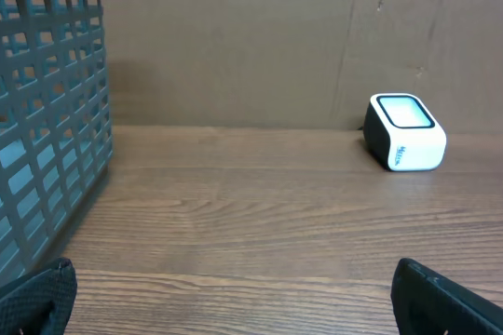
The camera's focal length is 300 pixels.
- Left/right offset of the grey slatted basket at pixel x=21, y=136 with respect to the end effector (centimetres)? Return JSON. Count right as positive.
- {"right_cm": -15.5}
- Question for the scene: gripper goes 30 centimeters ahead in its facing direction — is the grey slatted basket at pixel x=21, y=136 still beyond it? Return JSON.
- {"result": false}
